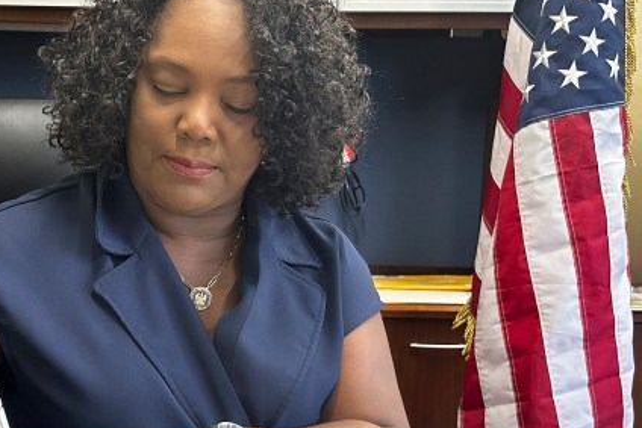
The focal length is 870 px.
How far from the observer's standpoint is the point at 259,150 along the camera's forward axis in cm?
115

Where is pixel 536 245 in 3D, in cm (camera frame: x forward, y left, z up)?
(188, -43, -7)

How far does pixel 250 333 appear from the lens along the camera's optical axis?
3.61ft

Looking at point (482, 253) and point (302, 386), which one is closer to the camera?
point (302, 386)

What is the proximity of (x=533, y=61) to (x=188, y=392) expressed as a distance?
1203mm

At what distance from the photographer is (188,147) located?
3.52 ft

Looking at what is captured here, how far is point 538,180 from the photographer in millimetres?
1892

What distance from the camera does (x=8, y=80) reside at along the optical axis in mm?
2585

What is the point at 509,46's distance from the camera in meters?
2.04

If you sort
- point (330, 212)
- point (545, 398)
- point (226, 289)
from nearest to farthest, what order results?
1. point (226, 289)
2. point (545, 398)
3. point (330, 212)

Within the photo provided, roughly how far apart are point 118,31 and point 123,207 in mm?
236

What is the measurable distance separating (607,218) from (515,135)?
0.83ft

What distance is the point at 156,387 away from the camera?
1.02 metres

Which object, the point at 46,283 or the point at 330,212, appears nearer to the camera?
the point at 46,283

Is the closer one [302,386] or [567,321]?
[302,386]

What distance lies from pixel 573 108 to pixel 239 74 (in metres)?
1.00

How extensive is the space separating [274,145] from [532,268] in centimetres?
89

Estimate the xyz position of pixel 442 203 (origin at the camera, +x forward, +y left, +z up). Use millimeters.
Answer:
(2824, -372, 31)

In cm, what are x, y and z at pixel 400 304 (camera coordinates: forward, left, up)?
(230, -20, -24)

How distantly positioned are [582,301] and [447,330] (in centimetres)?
51

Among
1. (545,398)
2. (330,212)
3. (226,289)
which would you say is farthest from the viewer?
(330,212)

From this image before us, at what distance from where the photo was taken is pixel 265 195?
4.01 ft

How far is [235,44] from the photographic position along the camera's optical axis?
110 cm
